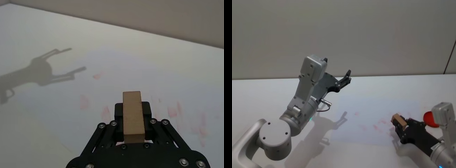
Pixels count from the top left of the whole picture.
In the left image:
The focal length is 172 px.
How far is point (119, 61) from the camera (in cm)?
34.0
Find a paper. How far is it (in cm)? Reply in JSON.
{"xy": [132, 68], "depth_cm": 32.2}
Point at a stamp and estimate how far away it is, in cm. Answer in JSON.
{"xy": [132, 117], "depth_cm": 14.5}
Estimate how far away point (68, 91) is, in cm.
28.6
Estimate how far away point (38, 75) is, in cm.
32.1
